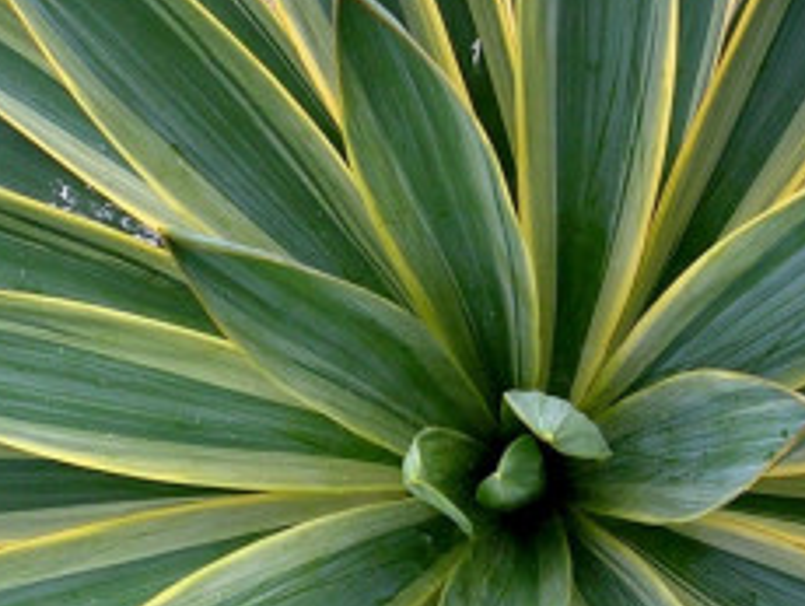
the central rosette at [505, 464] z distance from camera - 28.5 in
